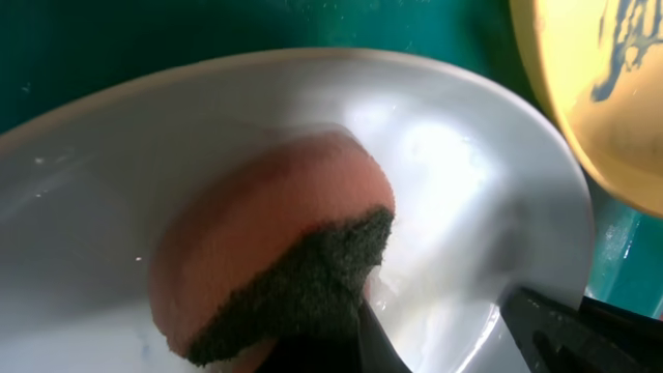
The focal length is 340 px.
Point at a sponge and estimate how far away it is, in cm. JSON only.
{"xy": [265, 258], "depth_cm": 7.2}
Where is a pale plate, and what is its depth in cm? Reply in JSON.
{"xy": [107, 164], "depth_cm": 6.5}
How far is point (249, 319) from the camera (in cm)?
7.3
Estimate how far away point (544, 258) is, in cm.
11.1
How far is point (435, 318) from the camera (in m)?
0.121
